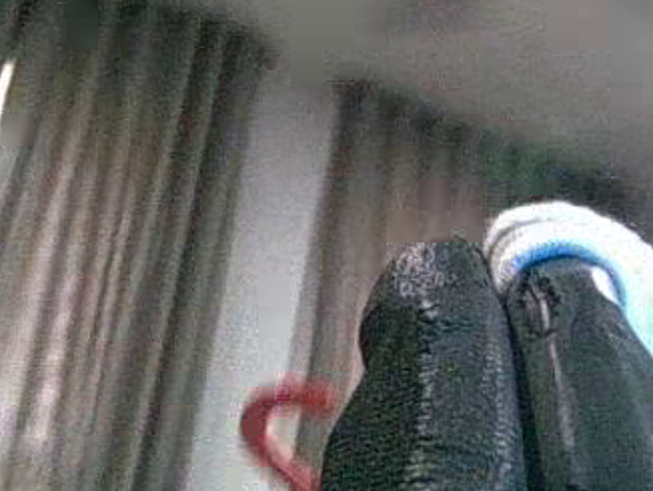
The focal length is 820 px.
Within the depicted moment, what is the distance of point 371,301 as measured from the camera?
0.086 metres

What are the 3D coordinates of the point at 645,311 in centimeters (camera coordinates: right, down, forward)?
(4.3, 0.9, 10.7)

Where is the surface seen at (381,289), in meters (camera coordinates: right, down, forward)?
(0.006, 0.005, 0.087)

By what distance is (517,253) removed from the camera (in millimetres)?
88

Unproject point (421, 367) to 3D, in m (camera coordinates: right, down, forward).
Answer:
(0.008, 0.010, 0.066)

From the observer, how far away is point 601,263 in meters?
0.094

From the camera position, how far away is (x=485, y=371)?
6.6 centimetres

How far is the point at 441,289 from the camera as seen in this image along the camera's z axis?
79 millimetres

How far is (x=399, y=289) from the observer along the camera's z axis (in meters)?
0.081

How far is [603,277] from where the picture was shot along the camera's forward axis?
0.087 metres

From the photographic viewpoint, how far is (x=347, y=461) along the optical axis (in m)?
0.064

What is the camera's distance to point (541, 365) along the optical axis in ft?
0.229
